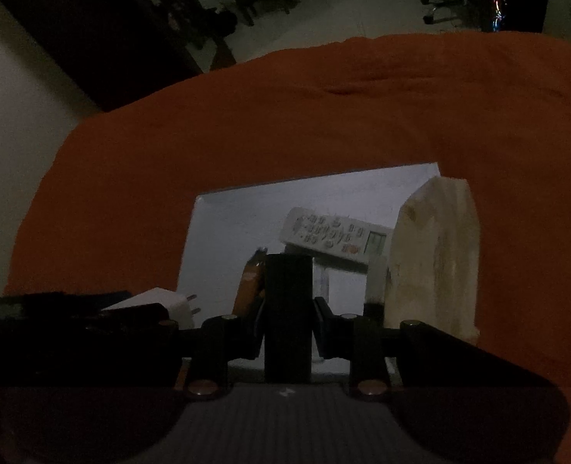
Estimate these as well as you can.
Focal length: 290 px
Work out how far the white remote control at (336,235) is from the camera's viewpoint. (Unit: centimetres) A rough figure will do. 29
How far into the scene is pixel (160,137), counting from the camera (centimetres)? A rough figure will do. 55
how much farther is pixel (505,237) compared to the black rectangular block at (288,308)
(Unit: centimetres) A rough figure will do. 13
What is the Euclidean distance between the black rectangular block at (288,308) and the pale wooden block at (433,262) (centimetres)? A rough figure will do. 14
What is the direct line distance between the white remote control at (336,235) and pixel (323,323) (centimetres)? A rough figure will do. 19
Checking: how far is pixel (367,212) from pixel (505,237) (centimetres)? A rough figure will do. 17
Pick the farther one: pixel (420,81) or the pale wooden block at (433,262). pixel (420,81)
